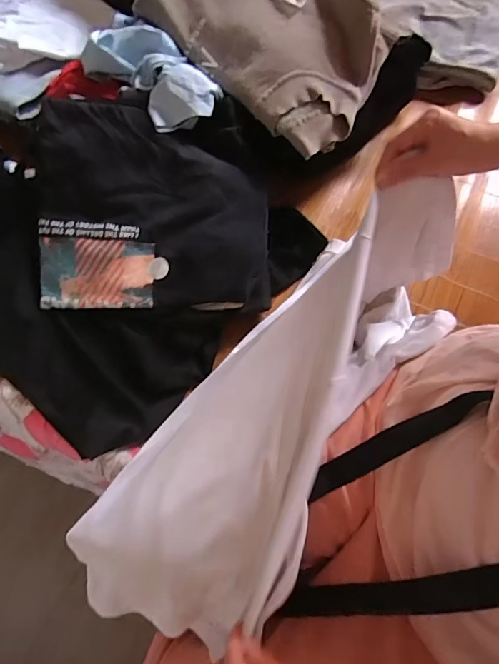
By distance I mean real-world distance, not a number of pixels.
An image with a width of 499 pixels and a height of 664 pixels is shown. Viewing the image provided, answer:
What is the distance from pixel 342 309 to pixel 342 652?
28.8 centimetres

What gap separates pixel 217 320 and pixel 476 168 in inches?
12.48

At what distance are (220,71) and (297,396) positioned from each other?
45.4 centimetres

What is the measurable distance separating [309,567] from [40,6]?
86.8 cm

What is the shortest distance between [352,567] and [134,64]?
2.178ft

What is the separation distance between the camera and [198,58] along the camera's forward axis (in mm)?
570

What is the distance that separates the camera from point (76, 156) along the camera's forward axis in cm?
51.0

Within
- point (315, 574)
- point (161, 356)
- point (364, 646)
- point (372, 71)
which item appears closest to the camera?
point (364, 646)

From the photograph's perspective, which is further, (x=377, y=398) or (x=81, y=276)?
(x=81, y=276)

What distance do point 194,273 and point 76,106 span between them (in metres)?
0.254

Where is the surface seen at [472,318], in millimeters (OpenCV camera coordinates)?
(316, -20, 591)

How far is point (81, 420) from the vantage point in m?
0.478

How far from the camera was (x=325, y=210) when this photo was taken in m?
0.623

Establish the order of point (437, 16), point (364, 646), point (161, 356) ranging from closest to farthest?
point (364, 646) < point (161, 356) < point (437, 16)

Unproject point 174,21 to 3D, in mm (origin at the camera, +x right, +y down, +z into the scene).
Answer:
(-102, -423, 565)

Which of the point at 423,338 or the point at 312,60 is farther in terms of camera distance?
the point at 312,60

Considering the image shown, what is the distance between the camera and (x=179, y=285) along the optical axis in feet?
1.687

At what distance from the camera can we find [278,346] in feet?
1.374

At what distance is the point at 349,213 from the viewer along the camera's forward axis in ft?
2.036

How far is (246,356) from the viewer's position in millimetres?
431

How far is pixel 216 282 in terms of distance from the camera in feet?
1.712

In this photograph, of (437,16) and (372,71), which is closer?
(372,71)

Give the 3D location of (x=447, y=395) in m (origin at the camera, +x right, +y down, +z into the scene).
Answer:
(0.169, 0.055, 0.355)
